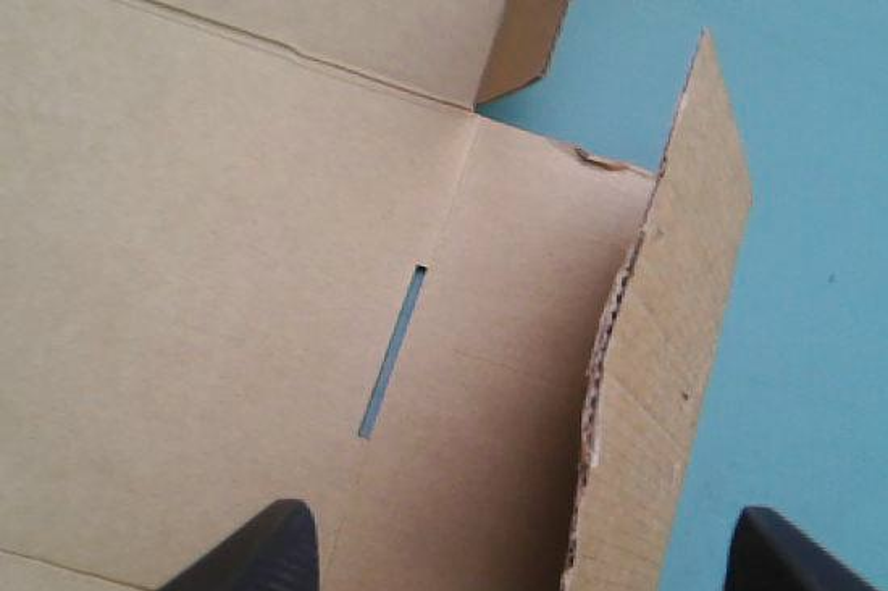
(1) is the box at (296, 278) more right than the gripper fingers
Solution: No.
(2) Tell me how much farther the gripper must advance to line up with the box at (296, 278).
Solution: 148 mm from the fingertips.
